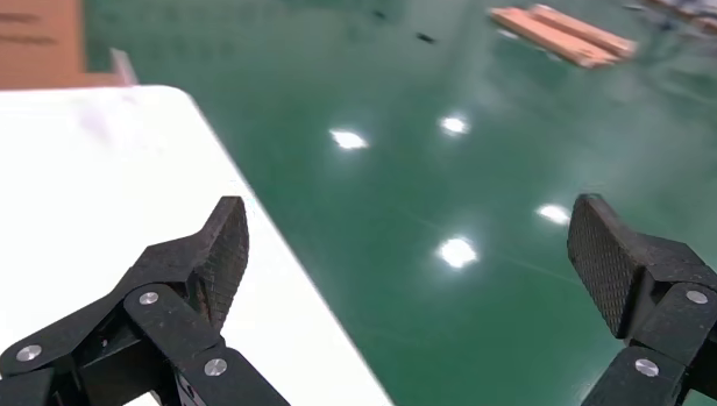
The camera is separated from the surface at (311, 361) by 59.1 cm.
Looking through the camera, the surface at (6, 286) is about 60.1 cm away.
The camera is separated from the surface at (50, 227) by 67.2 cm.
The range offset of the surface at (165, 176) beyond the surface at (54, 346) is 68.6 cm.
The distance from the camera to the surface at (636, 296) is 11.1 cm.
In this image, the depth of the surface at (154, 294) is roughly 10.1 cm.
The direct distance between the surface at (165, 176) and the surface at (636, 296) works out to 75.5 cm.
